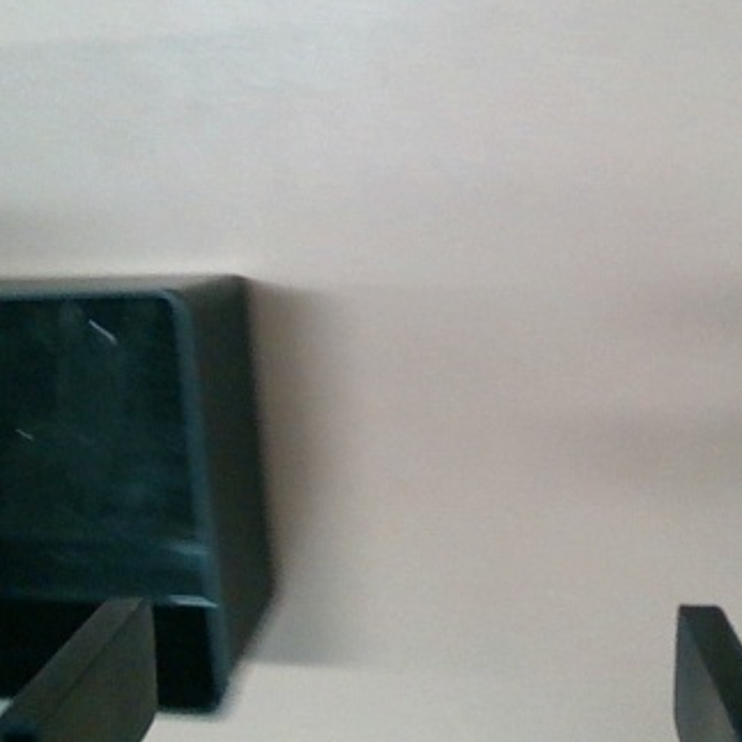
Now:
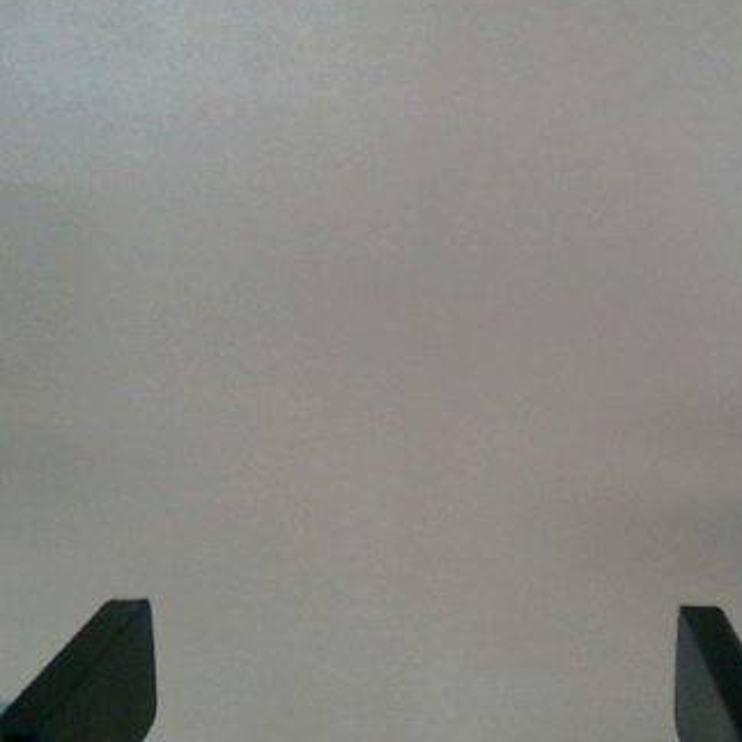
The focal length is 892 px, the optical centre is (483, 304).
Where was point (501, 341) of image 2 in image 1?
out of view
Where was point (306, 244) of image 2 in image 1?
out of view
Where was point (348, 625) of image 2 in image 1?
out of view
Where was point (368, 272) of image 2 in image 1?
out of view
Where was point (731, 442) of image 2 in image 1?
out of view
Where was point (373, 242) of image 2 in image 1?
out of view
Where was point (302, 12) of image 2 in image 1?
out of view
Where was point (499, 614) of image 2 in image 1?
out of view
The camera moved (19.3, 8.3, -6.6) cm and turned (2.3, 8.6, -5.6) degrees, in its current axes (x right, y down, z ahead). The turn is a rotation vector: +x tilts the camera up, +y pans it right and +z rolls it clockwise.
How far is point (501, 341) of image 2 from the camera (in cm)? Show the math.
Match in image 1: out of view, so can't triangulate
Estimated depth ≈ 59.2 cm
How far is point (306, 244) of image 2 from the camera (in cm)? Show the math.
Match in image 1: out of view, so can't triangulate
Estimated depth ≈ 58.4 cm
